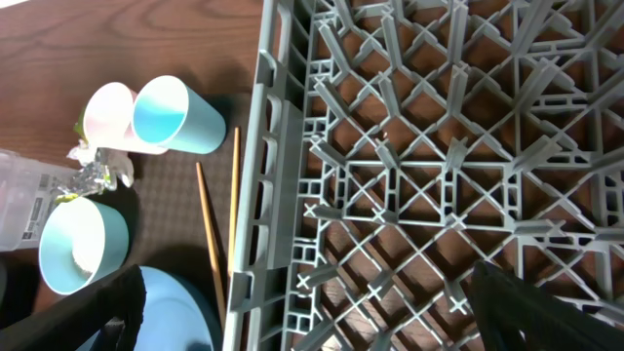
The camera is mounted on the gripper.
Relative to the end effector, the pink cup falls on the left.
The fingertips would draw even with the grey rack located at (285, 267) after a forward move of 18 centimeters.
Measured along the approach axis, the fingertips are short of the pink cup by 30 centimeters.
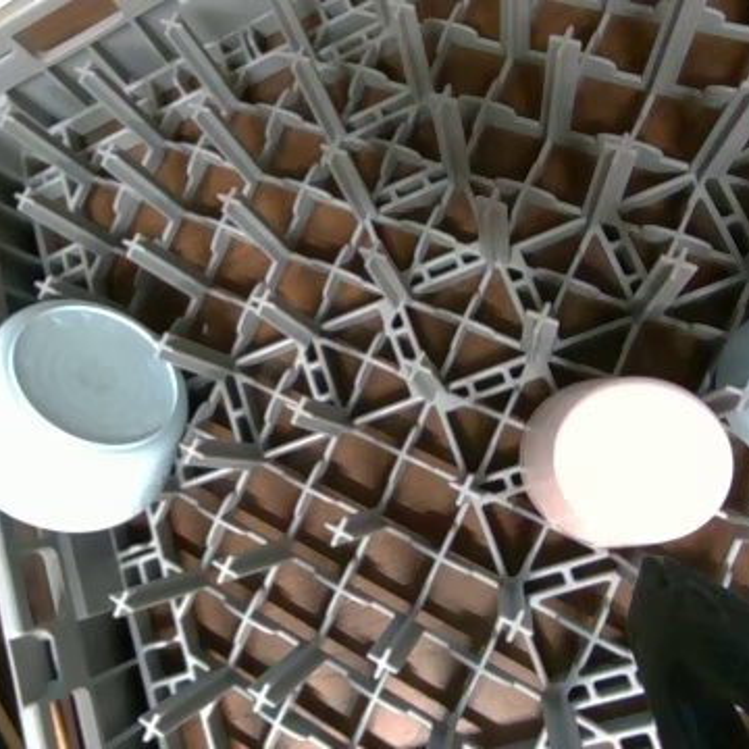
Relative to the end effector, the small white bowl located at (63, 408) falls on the left.
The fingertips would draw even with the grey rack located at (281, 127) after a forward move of 36 centimeters.
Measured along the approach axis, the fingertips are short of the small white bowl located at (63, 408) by 19 centimeters.
